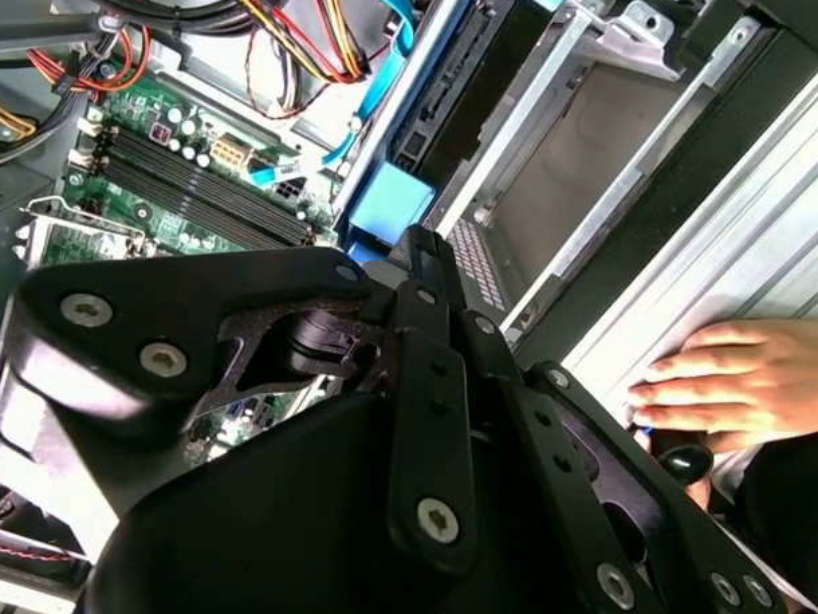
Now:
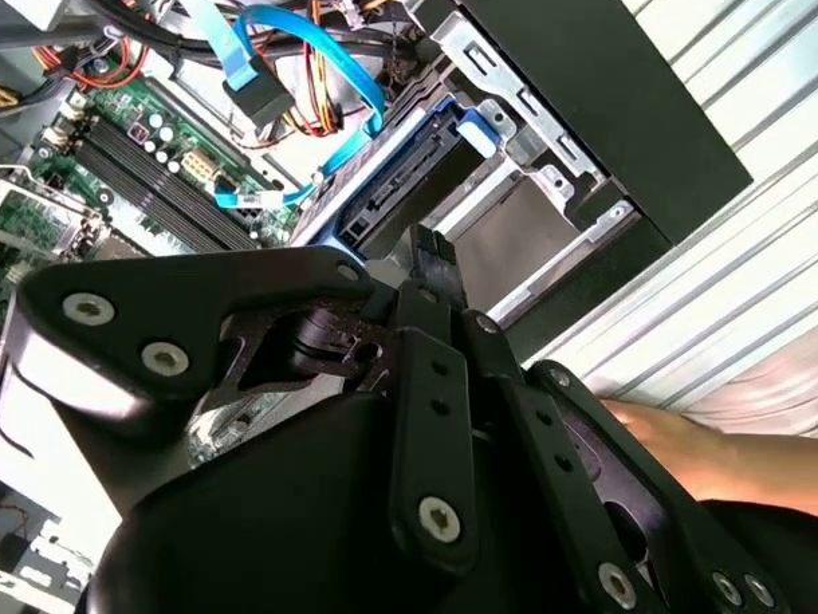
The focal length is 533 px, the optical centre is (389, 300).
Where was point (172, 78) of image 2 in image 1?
[181, 68]
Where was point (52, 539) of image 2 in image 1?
hidden
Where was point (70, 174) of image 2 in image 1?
[104, 197]
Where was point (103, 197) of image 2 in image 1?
[142, 213]
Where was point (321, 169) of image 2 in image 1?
[356, 114]
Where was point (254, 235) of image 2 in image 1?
[301, 216]
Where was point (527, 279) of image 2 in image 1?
[634, 156]
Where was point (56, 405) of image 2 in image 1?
on the gripper
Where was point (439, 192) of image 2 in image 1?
[501, 77]
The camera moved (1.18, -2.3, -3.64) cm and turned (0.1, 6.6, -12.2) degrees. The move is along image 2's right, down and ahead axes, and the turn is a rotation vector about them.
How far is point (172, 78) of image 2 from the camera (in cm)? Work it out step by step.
Match in image 1: (181, 68)
Lens distortion: small
With the camera's turn undone = (181, 68) rotated by (-0.1, -6.6, 12.2) degrees = (165, 11)
Parallax in y = 11 − 78 = -67 px
Pixels from centre = 11 − 300 = -289 px
Depth = (focal length × move down − pixels from centre × move ahead) / parallax = (533 × (-2.3) − (-289) × (-3.64)) / (-67) = (-1225.9 − 1051.96) / (-67) = -2277.86 / (-67) = 34.0 cm
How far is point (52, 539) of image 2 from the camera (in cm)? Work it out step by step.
Match in image 1: hidden, so can't triangulate
Depth by eye ≈ 35.3 cm
